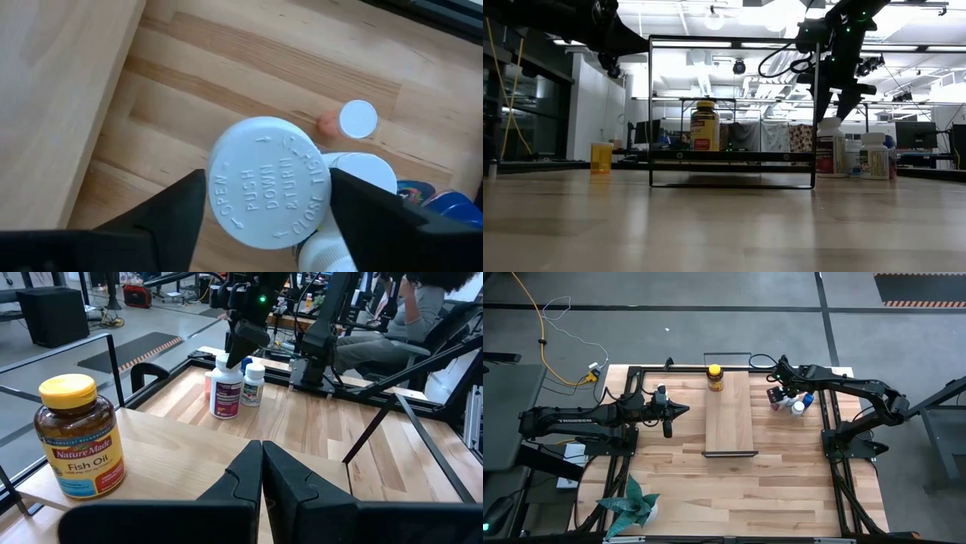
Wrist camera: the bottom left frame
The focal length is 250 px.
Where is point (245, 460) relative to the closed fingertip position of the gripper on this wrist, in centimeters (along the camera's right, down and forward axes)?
(-0.9, -0.2, -2.7)

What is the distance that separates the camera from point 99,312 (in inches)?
142.23

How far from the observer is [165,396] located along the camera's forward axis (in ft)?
1.882

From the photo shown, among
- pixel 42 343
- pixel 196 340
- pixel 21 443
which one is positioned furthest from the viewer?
pixel 196 340

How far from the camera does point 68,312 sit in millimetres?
2687

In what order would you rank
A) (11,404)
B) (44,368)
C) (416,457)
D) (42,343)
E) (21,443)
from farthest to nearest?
(42,343), (44,368), (11,404), (21,443), (416,457)

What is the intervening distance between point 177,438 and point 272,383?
379 millimetres

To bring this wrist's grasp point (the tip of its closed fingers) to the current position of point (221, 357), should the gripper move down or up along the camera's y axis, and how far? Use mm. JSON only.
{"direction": "up", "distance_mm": 123}

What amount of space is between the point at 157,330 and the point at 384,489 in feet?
12.185

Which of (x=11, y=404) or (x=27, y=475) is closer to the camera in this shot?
(x=27, y=475)

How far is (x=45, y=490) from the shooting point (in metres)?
0.287

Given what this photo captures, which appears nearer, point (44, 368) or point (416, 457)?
point (416, 457)

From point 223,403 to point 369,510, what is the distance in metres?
0.473

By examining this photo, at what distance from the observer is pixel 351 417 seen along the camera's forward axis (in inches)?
23.32

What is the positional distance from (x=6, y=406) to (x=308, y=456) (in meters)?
2.365

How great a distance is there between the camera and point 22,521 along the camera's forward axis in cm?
29.7

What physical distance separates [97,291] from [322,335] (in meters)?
4.673

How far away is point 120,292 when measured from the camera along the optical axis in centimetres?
454.3

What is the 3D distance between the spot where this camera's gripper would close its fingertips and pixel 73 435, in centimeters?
21.4

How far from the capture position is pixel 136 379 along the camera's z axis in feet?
1.966

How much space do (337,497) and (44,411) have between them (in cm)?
27.9

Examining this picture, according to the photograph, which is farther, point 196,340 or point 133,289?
point 133,289

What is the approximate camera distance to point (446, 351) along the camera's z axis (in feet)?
1.808

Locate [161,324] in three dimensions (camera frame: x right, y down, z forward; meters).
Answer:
(-1.283, -1.336, 3.810)

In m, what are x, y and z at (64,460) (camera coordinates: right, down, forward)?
(-0.180, 0.051, 0.244)

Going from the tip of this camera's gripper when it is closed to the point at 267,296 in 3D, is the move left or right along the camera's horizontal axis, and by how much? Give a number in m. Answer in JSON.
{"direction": "right", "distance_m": 0.029}

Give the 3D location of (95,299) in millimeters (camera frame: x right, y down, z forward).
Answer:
(-2405, -1796, 3938)
